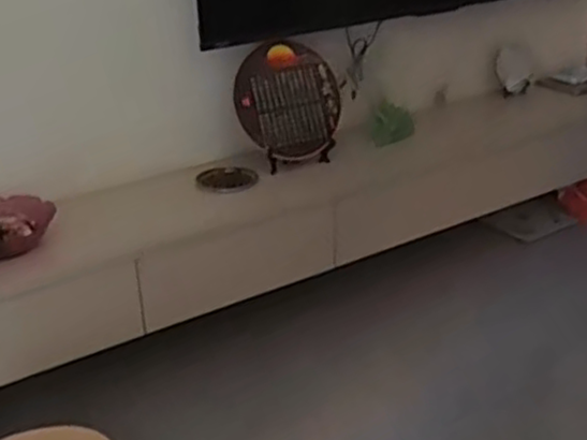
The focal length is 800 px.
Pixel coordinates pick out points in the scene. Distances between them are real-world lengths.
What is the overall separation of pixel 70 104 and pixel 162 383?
2.139ft

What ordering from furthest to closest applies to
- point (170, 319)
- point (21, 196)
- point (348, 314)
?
point (348, 314) > point (170, 319) > point (21, 196)

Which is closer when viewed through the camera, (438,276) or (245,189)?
(245,189)

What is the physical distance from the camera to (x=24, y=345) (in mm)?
1526

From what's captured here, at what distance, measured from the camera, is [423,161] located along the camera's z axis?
2.231 m

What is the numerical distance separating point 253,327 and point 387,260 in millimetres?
477

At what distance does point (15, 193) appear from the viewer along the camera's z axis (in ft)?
5.454

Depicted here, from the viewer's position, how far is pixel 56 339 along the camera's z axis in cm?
155.7

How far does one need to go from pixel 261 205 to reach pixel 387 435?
1.946ft

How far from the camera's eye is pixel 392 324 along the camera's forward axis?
208.4 cm

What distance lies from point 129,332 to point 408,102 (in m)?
1.015

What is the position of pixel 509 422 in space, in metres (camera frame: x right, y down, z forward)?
(0.454, 0.426, 1.681)

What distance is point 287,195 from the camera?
1.889m

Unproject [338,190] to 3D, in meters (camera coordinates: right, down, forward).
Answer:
(0.111, -0.073, 1.958)

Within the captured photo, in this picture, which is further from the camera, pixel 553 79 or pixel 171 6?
pixel 553 79

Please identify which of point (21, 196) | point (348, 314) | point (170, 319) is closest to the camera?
point (21, 196)

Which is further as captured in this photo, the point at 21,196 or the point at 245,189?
the point at 245,189

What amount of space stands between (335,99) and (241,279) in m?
0.486

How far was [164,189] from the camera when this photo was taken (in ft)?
5.916

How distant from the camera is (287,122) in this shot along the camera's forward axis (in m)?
1.881

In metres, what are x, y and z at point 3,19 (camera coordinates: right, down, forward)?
(-0.592, -0.409, 1.618)

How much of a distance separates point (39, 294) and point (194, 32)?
65.8 cm

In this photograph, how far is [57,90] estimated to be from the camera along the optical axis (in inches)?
66.56
